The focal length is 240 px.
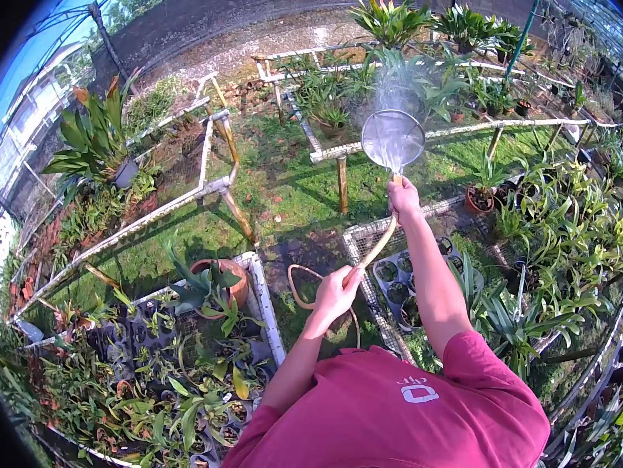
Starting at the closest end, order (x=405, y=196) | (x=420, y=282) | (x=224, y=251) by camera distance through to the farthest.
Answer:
(x=420, y=282)
(x=405, y=196)
(x=224, y=251)

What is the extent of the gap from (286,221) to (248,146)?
1057 mm

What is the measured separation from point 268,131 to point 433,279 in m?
2.348

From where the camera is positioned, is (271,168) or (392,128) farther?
(271,168)

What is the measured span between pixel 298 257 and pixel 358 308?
540mm

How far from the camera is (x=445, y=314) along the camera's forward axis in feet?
1.206

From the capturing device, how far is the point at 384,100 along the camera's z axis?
1.292 meters

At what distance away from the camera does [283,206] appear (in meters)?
1.895

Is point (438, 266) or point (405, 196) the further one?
point (405, 196)

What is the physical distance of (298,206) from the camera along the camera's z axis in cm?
188.2

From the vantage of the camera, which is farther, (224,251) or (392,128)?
(224,251)

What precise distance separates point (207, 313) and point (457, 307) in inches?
31.22

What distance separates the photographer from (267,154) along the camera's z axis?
2.203 m

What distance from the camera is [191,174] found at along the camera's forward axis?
227.0 cm

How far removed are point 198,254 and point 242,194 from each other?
2.061 ft

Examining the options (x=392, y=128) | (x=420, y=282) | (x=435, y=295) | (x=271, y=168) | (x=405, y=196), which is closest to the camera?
(x=435, y=295)

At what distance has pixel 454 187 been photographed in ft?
5.857

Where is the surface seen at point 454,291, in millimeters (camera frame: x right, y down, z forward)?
(264, 106, 377)

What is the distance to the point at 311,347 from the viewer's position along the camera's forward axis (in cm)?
42.2

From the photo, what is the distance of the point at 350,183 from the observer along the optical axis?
1.956m

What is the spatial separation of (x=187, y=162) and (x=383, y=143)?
7.686 feet

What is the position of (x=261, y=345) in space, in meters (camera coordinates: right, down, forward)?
(-0.185, 0.393, 0.777)

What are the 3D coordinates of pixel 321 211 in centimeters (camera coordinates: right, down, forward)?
(8.1, -17.8, 186.0)
